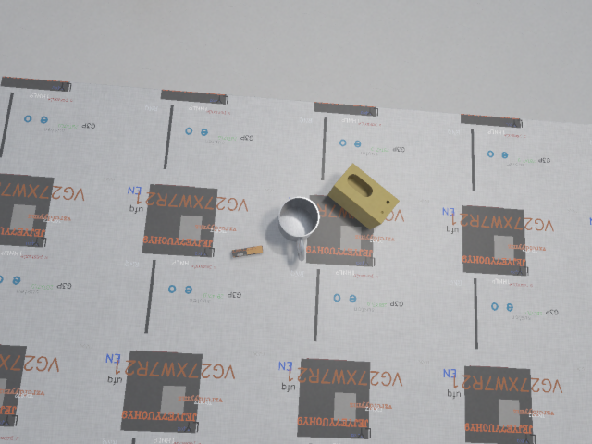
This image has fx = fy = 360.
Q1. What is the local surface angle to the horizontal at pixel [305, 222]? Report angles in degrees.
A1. 0

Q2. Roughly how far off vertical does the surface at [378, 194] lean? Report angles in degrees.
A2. 90

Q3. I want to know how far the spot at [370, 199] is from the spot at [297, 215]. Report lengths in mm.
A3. 147

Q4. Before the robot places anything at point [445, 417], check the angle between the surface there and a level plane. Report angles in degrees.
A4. 0

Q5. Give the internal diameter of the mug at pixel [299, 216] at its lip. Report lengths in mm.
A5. 67

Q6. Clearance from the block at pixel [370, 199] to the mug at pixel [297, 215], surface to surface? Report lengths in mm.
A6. 50

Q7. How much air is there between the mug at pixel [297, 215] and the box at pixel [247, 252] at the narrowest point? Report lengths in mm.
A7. 43

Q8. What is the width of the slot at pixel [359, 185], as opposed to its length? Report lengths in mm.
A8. 23

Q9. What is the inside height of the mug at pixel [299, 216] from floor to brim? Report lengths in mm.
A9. 83

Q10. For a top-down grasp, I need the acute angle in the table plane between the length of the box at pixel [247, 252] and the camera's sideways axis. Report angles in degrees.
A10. 9

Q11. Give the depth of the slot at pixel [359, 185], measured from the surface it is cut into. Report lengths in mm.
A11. 28

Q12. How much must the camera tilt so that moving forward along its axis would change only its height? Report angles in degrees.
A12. 9

